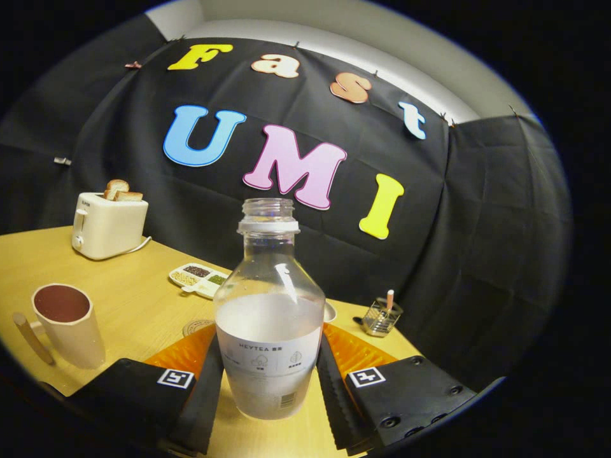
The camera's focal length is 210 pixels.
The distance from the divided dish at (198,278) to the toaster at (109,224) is 26.5cm.
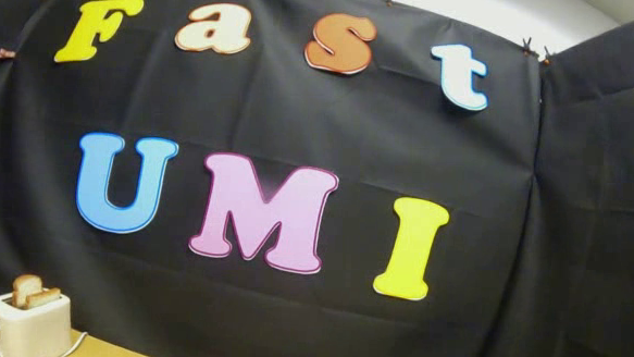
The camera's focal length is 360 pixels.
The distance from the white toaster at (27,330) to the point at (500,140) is 131.8cm.
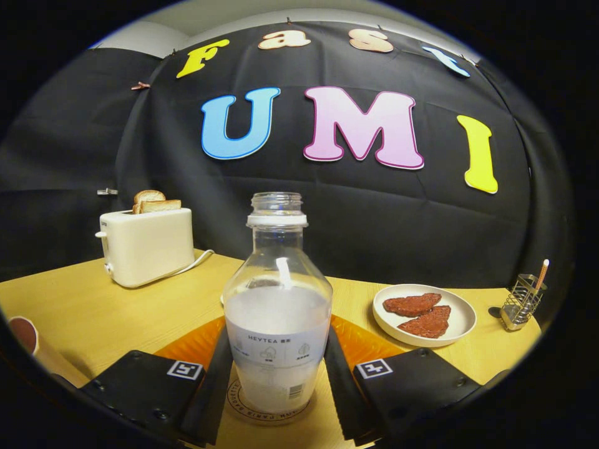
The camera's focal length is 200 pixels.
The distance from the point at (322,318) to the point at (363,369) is 3.8cm.
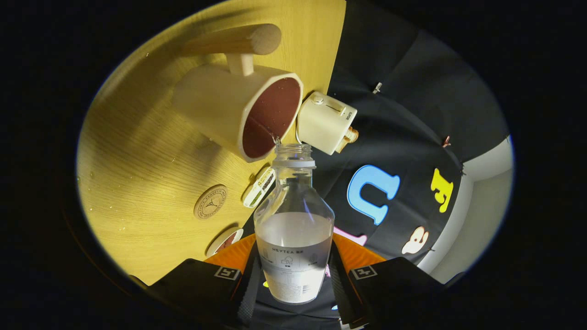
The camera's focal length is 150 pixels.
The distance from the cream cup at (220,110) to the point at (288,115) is 7.4cm.
